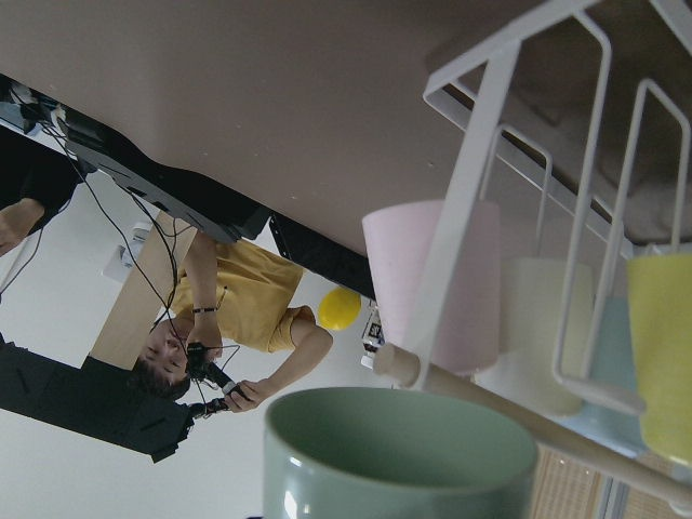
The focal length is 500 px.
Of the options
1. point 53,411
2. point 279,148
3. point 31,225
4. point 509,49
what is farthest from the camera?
point 31,225

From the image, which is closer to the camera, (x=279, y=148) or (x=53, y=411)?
(x=279, y=148)

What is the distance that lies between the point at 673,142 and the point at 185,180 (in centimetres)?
53.3

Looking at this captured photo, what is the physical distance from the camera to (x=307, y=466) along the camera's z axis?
12.8cm

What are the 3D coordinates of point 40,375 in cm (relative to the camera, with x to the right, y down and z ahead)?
(-63.6, 23.5, 104.2)

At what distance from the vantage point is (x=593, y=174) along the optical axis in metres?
0.33

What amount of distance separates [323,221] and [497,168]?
288mm

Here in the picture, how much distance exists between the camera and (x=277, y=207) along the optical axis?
630mm

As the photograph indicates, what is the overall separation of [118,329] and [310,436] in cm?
106.6

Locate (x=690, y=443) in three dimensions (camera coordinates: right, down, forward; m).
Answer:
(0.144, 0.076, 0.210)

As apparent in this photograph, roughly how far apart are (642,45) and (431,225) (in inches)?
4.84

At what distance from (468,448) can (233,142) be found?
15.79 inches

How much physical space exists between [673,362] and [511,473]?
120mm

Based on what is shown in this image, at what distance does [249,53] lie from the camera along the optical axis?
34.3cm

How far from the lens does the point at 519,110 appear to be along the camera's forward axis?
0.30 m

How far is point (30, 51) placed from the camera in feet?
1.52

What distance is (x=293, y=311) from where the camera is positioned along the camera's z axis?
5.571 ft

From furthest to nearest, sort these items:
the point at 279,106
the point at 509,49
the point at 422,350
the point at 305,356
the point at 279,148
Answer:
the point at 305,356, the point at 279,148, the point at 279,106, the point at 509,49, the point at 422,350

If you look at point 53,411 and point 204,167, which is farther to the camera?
point 53,411

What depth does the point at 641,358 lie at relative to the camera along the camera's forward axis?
22.5 cm

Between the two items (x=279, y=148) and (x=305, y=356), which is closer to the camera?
(x=279, y=148)

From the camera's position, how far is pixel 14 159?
1296 mm

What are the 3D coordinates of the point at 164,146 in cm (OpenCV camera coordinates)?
(-20.5, -13.1, 56.7)
